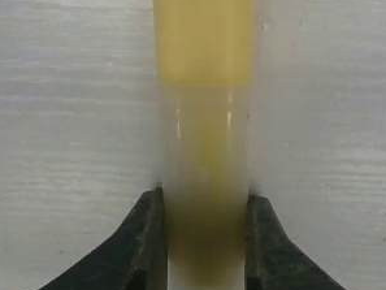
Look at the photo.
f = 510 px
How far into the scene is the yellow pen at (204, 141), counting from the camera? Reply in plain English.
Its depth is about 12.9 centimeters.

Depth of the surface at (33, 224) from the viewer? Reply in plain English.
Depth: 15.6 centimeters.

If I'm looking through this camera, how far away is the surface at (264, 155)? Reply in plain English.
About 14.3 centimeters from the camera.

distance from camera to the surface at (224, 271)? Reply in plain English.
Approximately 14.4 centimeters.

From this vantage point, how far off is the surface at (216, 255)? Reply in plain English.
Looks like 14.2 centimeters.

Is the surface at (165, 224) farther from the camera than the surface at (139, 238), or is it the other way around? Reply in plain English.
The surface at (165, 224), it's more distant.

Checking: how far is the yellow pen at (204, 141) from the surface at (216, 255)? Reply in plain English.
It's about 3.4 centimeters.

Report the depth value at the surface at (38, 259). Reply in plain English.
Close to 15.9 centimeters.

